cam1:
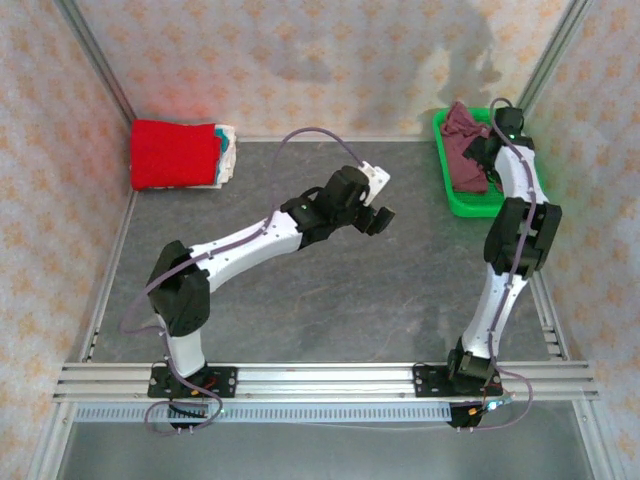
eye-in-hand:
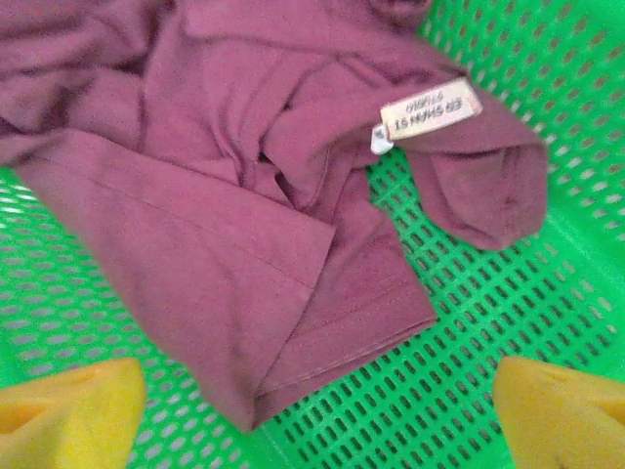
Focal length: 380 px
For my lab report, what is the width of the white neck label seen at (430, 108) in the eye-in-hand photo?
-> 1.6 cm
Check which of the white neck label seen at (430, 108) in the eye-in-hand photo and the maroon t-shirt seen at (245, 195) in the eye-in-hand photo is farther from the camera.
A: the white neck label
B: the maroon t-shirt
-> B
